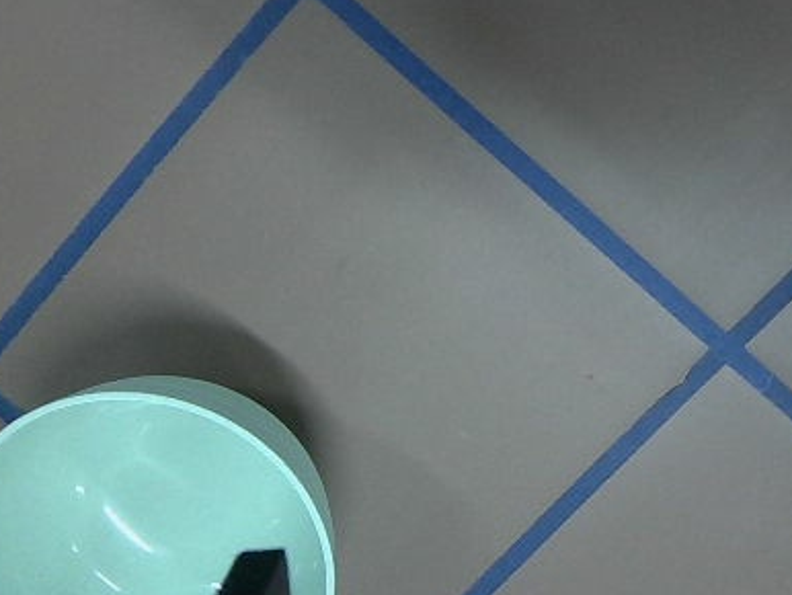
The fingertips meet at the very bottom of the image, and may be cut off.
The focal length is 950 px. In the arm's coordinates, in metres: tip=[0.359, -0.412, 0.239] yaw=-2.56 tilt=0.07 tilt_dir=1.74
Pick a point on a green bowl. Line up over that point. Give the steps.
Green bowl: pixel (99, 520)
Where the gripper would land: (550, 261)
Offset right in the picture: about -0.193 m
Offset up in the picture: about -0.109 m
Picture right, in the arm's axes = (cos(yaw), sin(yaw)) = (cos(-2.56), sin(-2.56)) = (-0.836, -0.549)
Picture up, in the arm's axes = (-sin(yaw), cos(yaw)) = (0.549, -0.836)
Move = offset right * picture right + offset up * picture up = -0.193 * (-0.836, -0.549) + (-0.109) * (0.549, -0.836) = (0.102, 0.197) m
Target = tip + move = (0.359, -0.412) + (0.102, 0.197) = (0.461, -0.215) m
Distance to move = sqrt(0.102^2 + 0.197^2) = 0.222 m
Lined up before moving (within 0.02 m)? 0.222 >= 0.02, so no
